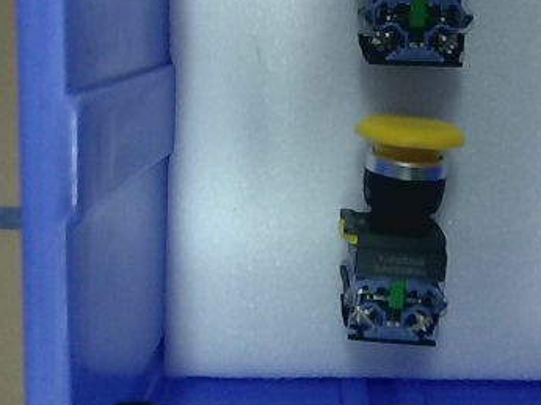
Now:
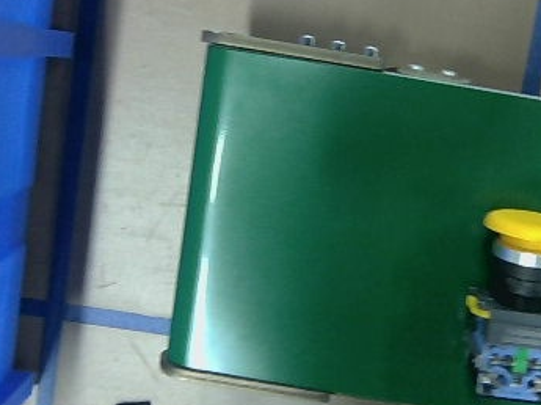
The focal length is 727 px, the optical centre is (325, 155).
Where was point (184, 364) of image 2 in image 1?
out of view
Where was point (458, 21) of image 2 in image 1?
out of view
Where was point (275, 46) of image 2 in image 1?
out of view
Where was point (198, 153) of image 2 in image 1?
out of view
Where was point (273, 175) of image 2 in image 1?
out of view
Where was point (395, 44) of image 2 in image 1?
out of view
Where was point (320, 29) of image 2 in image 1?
out of view
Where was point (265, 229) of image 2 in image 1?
out of view
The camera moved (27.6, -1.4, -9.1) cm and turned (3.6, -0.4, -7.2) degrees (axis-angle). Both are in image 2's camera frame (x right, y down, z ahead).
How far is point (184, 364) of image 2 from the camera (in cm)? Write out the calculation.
In image 1: out of view, so can't triangulate
Depth by eye ≈ 33.7 cm
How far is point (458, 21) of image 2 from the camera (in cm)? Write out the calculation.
In image 1: out of view, so can't triangulate
Depth by eye ≈ 38.6 cm
